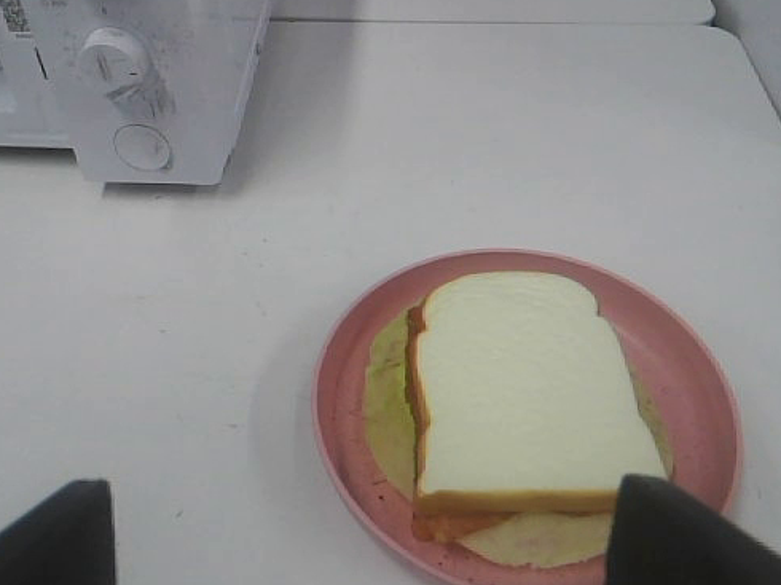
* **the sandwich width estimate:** 12.5cm
